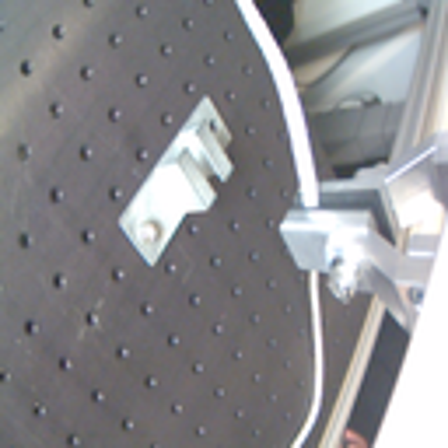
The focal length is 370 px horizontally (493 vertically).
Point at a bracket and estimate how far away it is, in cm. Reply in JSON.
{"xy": [180, 180], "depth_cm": 21.2}
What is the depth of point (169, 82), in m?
0.232
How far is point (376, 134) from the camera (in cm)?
84.7
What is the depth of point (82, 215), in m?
0.197
